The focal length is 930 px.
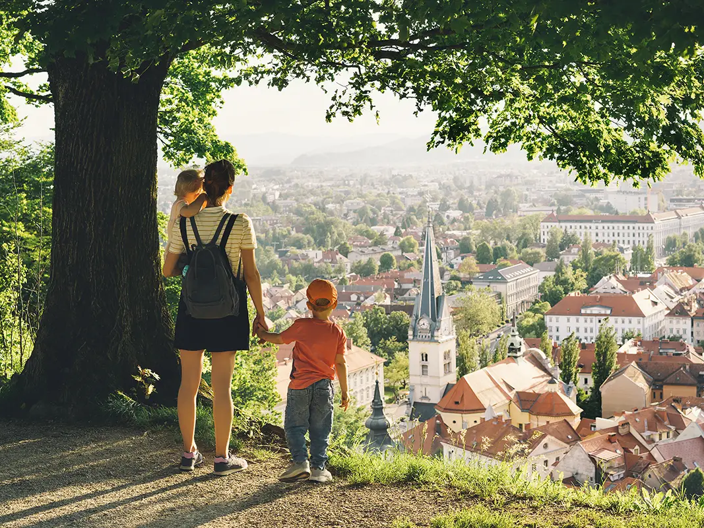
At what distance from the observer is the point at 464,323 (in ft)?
222

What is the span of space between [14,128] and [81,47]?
1162 centimetres

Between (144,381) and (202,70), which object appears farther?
(202,70)

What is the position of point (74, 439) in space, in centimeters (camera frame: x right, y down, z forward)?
(-127, 80, 427)

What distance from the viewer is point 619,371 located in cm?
4048

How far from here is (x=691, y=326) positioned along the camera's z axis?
68.4 metres

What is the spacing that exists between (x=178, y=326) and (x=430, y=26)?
185cm

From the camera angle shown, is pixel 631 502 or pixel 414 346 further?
pixel 414 346

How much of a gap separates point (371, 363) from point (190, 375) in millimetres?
46331

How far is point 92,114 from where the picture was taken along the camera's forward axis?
187 inches

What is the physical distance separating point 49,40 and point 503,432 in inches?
907

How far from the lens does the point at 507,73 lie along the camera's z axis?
4818 millimetres

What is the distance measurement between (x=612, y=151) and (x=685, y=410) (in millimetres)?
35936

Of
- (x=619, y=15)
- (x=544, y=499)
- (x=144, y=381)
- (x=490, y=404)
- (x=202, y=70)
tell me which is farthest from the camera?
(x=490, y=404)

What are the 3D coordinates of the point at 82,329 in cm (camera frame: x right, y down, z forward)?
(-138, 33, 478)

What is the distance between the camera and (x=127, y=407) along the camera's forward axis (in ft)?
14.9

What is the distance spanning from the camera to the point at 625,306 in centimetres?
7169

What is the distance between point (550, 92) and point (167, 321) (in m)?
2.36

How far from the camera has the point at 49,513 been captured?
3.32 meters

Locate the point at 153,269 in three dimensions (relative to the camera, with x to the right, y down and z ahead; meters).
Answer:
(-1.05, 0.03, 4.95)

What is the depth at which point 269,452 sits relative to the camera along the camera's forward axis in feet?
13.7

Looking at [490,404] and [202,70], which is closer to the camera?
[202,70]

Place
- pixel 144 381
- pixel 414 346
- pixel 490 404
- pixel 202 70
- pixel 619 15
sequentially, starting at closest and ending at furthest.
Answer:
1. pixel 619 15
2. pixel 144 381
3. pixel 202 70
4. pixel 490 404
5. pixel 414 346
